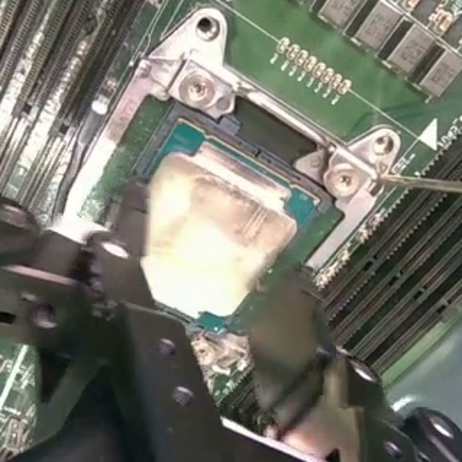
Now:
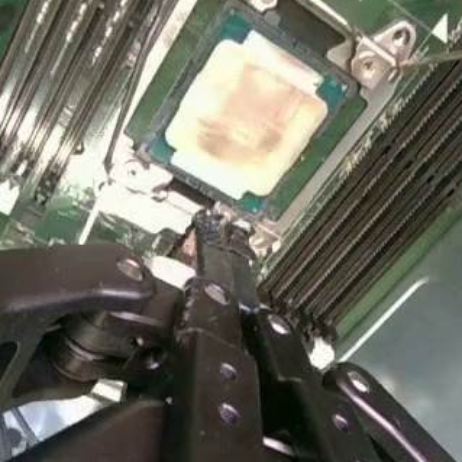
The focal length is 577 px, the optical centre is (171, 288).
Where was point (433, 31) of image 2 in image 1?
[420, 137]
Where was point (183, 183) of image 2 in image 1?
hidden
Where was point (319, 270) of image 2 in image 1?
hidden
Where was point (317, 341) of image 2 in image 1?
hidden
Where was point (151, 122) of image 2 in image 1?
hidden
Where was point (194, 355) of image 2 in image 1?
on the gripper
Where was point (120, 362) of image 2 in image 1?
on the gripper
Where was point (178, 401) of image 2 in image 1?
on the gripper
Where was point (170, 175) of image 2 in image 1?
hidden
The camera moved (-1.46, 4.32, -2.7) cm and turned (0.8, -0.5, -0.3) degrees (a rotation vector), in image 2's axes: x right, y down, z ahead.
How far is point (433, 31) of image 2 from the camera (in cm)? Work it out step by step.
In image 1: (420, 137)
Lens distortion: small
With the camera's turn undone = (420, 137) rotated by (-0.8, 0.5, 0.3) degrees = (426, 146)
Shift in y = 146 − 31 = 115 px
Pixels from centre = 146 − 288 = -142 px
Depth = (focal length × move down − pixels from centre × move ahead) ÷ shift = (577 × 4.32 − (-142) × (-2.7)) ÷ 115 = (2492.64 − 383.4) ÷ 115 = 2109.24 ÷ 115 = 18.3 cm
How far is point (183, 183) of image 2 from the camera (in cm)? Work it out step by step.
In image 1: hidden, so can't triangulate
Estimated depth ≈ 20.4 cm
